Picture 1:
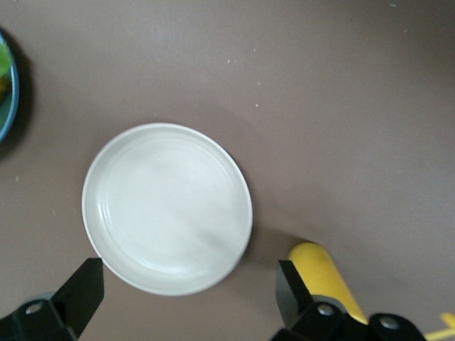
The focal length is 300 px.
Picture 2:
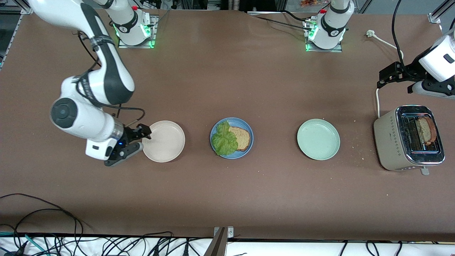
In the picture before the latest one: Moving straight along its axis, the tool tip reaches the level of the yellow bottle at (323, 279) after 9.3 cm.
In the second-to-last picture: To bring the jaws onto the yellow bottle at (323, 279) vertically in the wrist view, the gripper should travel 6.0 cm down.
